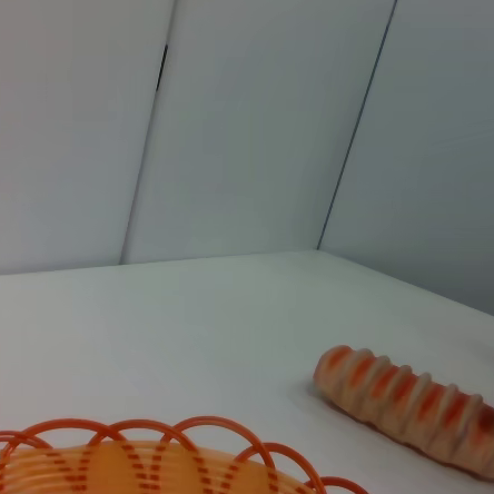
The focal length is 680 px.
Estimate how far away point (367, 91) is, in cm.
93.2
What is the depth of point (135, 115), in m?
0.62
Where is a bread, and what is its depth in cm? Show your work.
Position in the image: (420, 409)
Edges: (408, 446), (435, 381)
Size in pixels = √((435 − 408)² + (446 − 381)²) = 70 px
True size ≈ 4.6 cm
Depth = focal length × true size ÷ size in pixels = 680 × 4.6 ÷ 70 = 44.7 cm
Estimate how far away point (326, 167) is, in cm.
91.3
